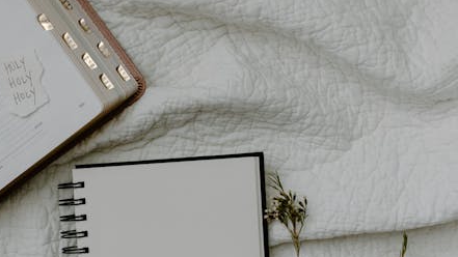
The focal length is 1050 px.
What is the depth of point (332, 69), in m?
0.80
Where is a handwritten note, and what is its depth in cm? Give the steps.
Pixel: (23, 83)
Endpoints: (19, 54), (27, 116)
Size in pixels = sqrt((27 - 19)**2 + (116 - 54)**2) = 63 px
Real size ~ 4.6 cm
Distance from the camera = focal length * real size / size in pixels = 1050 * 4.6 / 63 = 76.7 cm
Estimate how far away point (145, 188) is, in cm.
79.4
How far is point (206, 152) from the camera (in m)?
0.81
